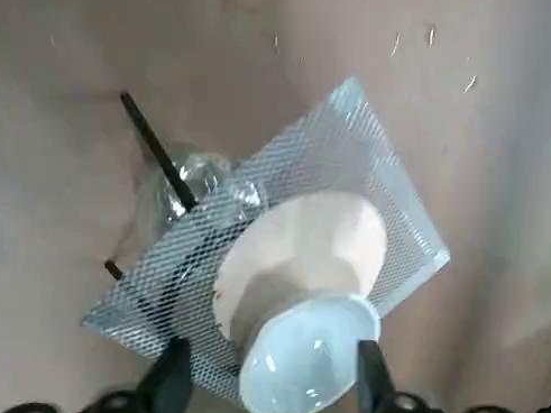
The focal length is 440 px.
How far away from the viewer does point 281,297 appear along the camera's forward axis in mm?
170

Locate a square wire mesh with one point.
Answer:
(377,172)

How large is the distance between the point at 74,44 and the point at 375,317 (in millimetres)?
196

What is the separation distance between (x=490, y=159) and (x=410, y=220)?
280 millimetres

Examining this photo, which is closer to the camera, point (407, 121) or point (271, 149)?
point (271, 149)

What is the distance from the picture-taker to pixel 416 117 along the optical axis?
354 millimetres

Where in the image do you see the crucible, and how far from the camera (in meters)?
(304, 327), 0.165 meters

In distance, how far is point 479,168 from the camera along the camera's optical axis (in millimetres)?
423

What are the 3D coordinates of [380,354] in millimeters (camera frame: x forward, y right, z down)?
(131, 32, 45)

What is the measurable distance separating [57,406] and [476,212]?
1.373ft

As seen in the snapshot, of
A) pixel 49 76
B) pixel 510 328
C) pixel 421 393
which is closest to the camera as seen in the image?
pixel 49 76

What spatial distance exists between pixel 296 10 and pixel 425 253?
0.545 feet

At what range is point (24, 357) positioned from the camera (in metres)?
0.29

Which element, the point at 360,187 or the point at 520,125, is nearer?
the point at 360,187

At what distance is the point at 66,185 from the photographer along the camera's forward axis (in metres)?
0.25

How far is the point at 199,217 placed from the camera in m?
0.15

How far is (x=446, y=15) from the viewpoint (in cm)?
32.2

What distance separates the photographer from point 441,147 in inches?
15.11

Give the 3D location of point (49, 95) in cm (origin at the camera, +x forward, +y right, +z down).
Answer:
(22.9, -11.5, -5.7)
